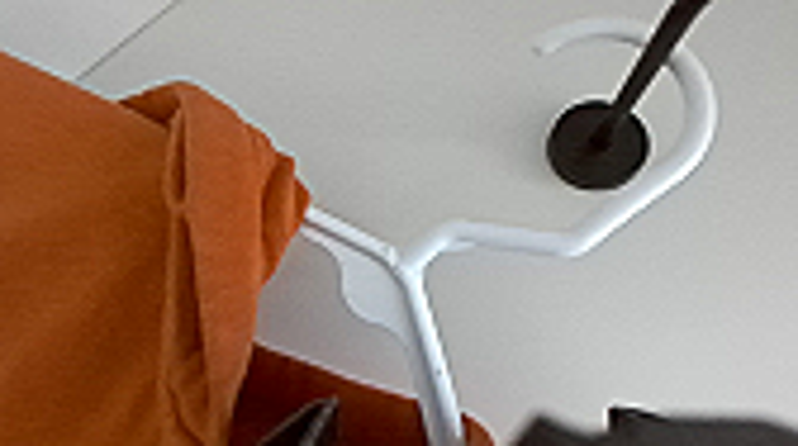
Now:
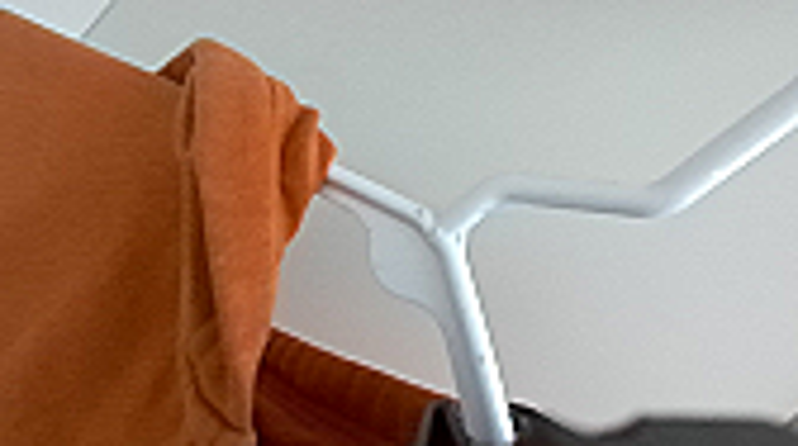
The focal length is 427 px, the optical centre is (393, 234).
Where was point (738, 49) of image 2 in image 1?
[775, 274]
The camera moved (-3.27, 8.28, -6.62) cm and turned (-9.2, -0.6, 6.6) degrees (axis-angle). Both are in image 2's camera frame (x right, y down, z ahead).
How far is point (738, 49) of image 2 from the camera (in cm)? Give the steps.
Match in image 1: (775, 274)
Lens distortion: small
Without the rotation = (775, 274) rotated by (9.2, 0.6, -6.6) degrees = (784, 160)
Shift in y = 160 - 49 = 111 px
Pixels from centre = 160 - 234 = -74 px
Depth = (focal length · move down - pixels from centre · move ahead) / shift = (427 · 8.28 - (-74) · (-6.62)) / 111 = (3535.56 - 489.88) / 111 = 3045.68 / 111 = 27.4 cm
